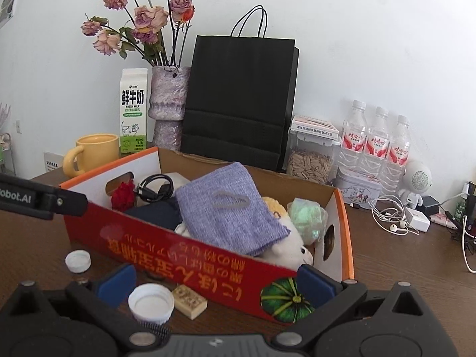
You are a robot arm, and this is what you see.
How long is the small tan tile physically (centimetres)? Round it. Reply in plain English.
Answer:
The estimate for the length of the small tan tile is 3cm.
